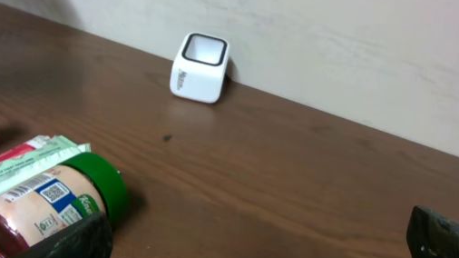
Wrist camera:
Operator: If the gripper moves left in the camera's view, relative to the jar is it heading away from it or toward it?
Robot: toward it
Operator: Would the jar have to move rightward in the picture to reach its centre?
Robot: yes
